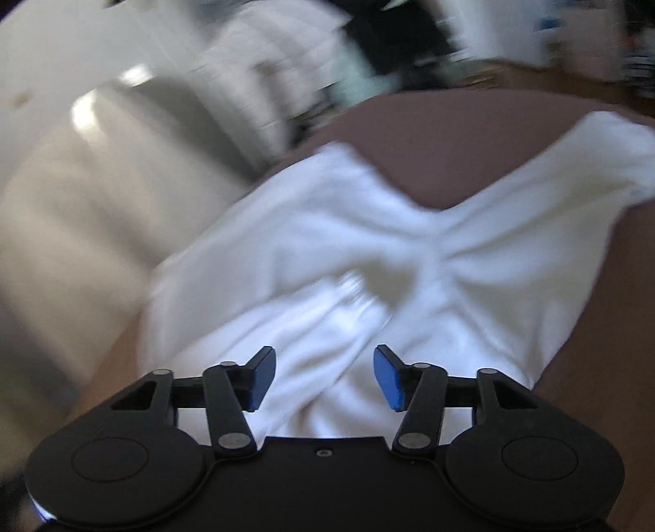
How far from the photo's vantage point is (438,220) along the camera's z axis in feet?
1.06

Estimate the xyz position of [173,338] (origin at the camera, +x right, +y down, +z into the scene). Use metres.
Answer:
(-0.224, 0.081, 0.426)

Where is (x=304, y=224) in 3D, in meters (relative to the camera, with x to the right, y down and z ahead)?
(-0.021, -0.083, 0.414)

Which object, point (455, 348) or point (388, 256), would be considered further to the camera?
point (388, 256)

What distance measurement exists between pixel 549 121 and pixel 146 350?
76.1 centimetres

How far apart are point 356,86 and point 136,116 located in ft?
2.71

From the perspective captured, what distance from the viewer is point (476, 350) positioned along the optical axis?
0.22 m

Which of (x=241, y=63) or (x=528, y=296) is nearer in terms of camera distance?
(x=528, y=296)

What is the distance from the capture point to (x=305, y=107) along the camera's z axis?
1.03 meters

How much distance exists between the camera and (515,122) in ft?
1.19

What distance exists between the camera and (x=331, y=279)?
1.088 feet

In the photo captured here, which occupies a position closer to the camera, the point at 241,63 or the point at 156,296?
the point at 156,296

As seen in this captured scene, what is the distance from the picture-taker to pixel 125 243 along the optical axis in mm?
724

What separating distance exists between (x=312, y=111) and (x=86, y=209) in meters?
0.90

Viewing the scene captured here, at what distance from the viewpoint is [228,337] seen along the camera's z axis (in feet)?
1.13

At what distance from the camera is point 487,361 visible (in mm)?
206

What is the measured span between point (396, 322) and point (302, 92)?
104.9 cm

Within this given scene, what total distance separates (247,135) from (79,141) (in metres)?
0.61

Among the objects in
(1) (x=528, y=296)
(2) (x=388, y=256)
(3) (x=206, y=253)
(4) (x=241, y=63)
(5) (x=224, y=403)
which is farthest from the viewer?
(4) (x=241, y=63)

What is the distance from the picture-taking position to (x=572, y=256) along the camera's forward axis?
8.29 inches

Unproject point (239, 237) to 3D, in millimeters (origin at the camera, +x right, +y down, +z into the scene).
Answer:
(-128, -77, 475)

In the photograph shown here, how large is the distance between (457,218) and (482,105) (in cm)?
31.7

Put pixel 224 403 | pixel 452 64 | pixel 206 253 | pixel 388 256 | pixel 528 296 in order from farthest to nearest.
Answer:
pixel 452 64
pixel 206 253
pixel 388 256
pixel 528 296
pixel 224 403
